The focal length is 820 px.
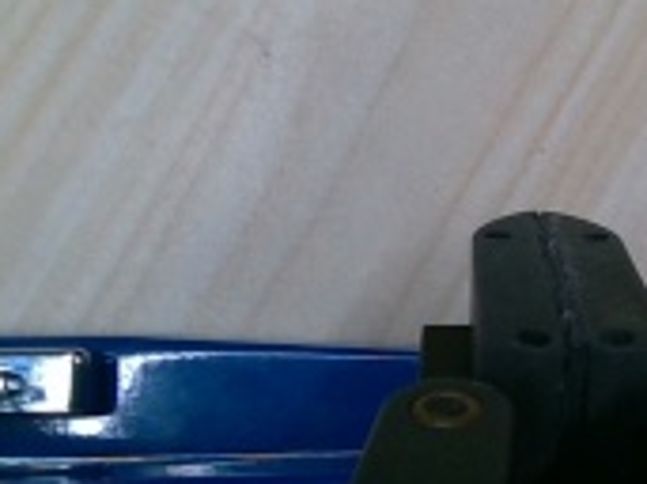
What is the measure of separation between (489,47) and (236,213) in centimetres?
5.0

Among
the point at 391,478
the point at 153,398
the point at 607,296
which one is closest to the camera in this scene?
the point at 391,478

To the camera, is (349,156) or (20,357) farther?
(349,156)

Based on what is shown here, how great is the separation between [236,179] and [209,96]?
1.5 centimetres

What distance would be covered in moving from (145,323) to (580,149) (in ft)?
0.247

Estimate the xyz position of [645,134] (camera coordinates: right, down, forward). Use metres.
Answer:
(0.052, -0.018, 0.127)

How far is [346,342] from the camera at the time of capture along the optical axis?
13.0 cm

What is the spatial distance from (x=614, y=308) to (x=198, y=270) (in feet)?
0.243

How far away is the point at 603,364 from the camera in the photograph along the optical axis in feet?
0.255

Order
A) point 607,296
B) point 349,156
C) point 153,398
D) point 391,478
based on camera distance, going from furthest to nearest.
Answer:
point 349,156
point 153,398
point 607,296
point 391,478

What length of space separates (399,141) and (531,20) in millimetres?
30

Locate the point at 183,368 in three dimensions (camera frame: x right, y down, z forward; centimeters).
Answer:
(-1.8, 1.7, 11.5)

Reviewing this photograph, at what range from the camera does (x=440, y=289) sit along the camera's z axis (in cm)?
13.0

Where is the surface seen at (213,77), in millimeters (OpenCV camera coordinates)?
(-17, -27, 144)

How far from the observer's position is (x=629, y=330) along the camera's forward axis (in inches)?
3.18

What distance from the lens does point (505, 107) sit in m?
0.133

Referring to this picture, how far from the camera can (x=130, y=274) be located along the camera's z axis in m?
0.141

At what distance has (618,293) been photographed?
88mm

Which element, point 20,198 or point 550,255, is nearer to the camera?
point 550,255

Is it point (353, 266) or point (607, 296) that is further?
point (353, 266)

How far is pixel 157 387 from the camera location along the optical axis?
0.115 meters

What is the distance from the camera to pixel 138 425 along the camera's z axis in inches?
4.53
